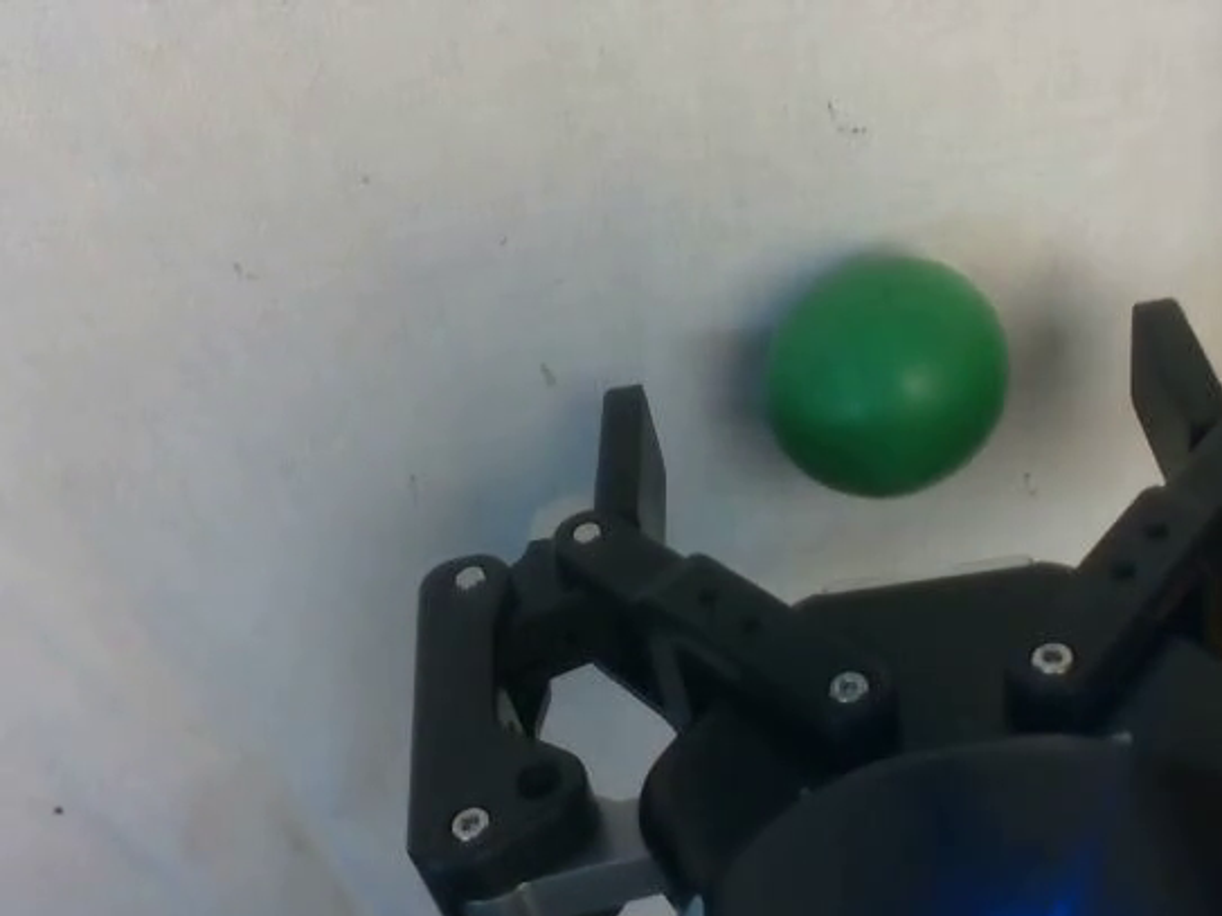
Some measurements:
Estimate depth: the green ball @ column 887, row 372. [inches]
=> ~9.0 inches
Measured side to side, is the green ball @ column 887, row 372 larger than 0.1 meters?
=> No
